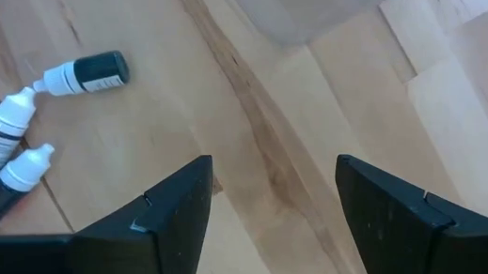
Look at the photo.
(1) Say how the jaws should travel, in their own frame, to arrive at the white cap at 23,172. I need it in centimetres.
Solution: Left by 13.2 cm; down by 2.6 cm; forward by 4.4 cm
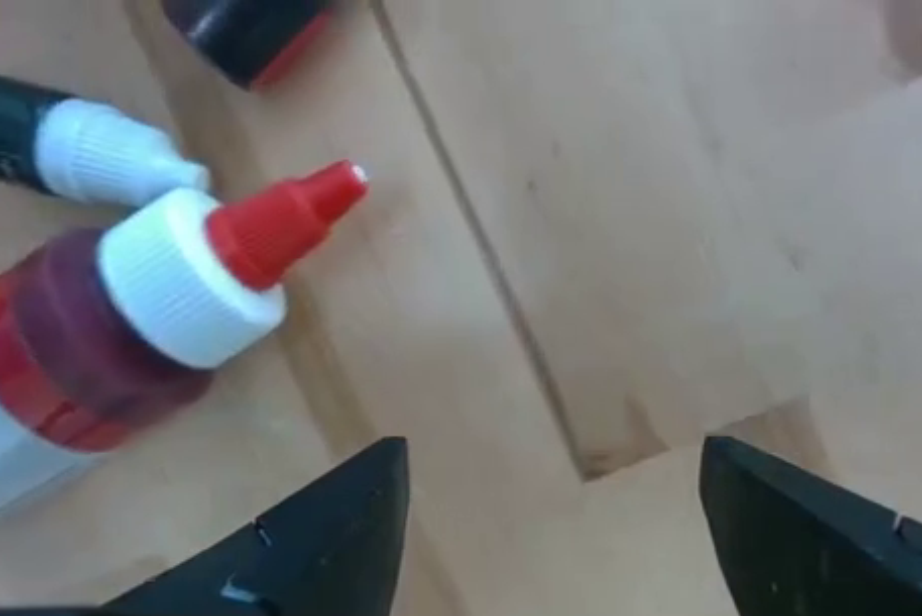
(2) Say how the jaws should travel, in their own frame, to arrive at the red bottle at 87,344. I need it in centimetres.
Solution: Left by 7.4 cm; up by 2.4 cm; back by 0.3 cm
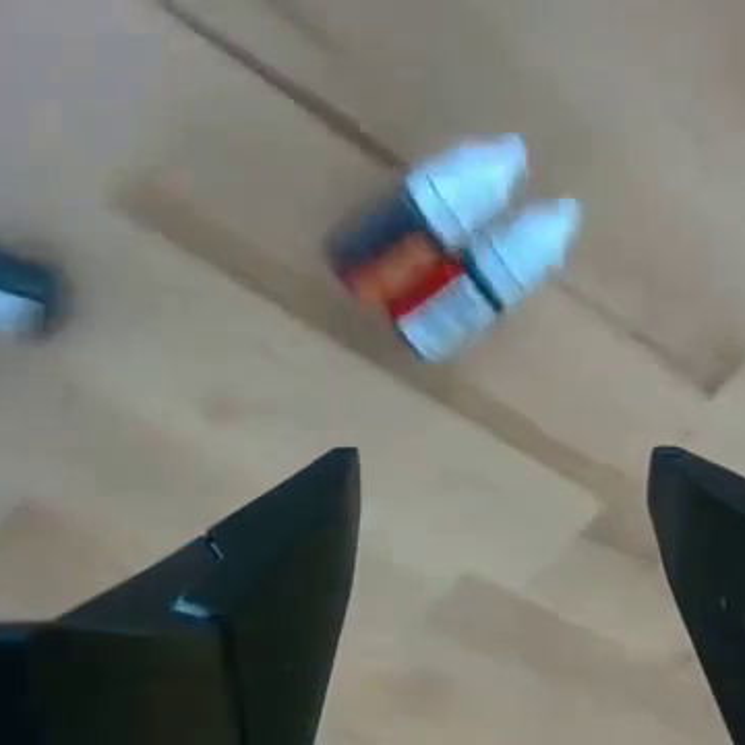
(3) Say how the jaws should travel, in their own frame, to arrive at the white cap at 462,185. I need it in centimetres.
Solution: Left by 1.0 cm; up by 4.2 cm; forward by 6.4 cm
